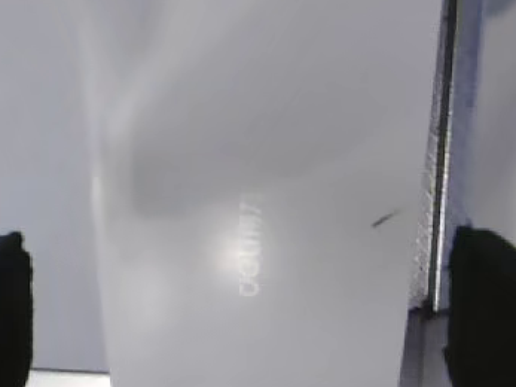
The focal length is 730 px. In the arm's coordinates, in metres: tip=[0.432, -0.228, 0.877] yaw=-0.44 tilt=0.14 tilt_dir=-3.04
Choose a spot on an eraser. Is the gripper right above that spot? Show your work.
Eraser: at (262, 94)
Going straight down, the gripper lands at: (244, 227)
Error right in the picture ≈ 0.002 m
Error up in the picture ≈ 0.025 m
Picture right, in the arm's axes = (cos(yaw), sin(yaw)) = (cos(-0.44), sin(-0.44)) = (0.905, -0.426)
Picture up, in the arm's axes = (-sin(yaw), cos(yaw)) = (0.426, 0.905)
Move = error right × picture right + error up × picture up = 0.002 × (0.905, -0.426) + 0.025 × (0.426, 0.905) = (0.012, 0.022) m
Target = tip + move = (0.432, -0.228) + (0.012, 0.022) = (0.444, -0.206) m
Distance to move = √(0.012² + 0.022²) = 0.025 m
Lined up (within 0.02 m)? 0.025 ≥ 0.02, so no
